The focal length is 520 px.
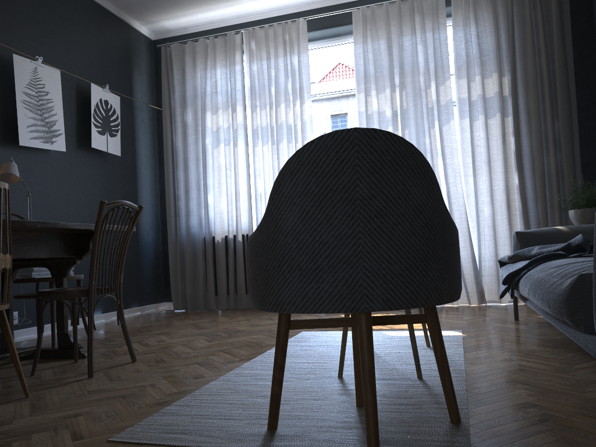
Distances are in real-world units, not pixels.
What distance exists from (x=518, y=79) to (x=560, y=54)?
0.37 metres

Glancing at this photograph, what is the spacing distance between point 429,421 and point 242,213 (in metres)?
3.84

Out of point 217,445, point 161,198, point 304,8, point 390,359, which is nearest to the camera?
point 217,445

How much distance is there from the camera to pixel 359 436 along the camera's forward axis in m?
1.41

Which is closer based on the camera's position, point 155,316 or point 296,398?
point 296,398

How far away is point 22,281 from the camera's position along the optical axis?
10.7 ft

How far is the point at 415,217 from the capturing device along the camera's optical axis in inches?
51.9

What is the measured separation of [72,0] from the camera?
176 inches

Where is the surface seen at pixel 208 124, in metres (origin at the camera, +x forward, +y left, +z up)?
(5.29, 0.92, 1.10)

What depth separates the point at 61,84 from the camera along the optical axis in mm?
4278

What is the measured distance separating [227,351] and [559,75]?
3516mm

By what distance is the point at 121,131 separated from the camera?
5032 millimetres

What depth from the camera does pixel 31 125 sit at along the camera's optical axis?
3816 mm

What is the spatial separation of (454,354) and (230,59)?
12.6ft

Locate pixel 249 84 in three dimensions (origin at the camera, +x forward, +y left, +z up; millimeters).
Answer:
(5085, 473, 1449)

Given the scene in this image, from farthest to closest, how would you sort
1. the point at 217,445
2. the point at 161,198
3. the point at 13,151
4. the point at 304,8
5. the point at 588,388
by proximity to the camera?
the point at 161,198 → the point at 304,8 → the point at 13,151 → the point at 588,388 → the point at 217,445

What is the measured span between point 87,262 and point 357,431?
360cm

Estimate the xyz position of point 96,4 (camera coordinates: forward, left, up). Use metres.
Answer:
(4.78, 1.87, 2.11)

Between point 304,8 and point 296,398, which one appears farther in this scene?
point 304,8

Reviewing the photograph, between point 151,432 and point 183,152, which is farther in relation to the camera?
point 183,152

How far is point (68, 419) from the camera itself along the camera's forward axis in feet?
5.63

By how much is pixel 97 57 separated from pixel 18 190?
163 cm

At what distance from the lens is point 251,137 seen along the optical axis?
5.10 metres
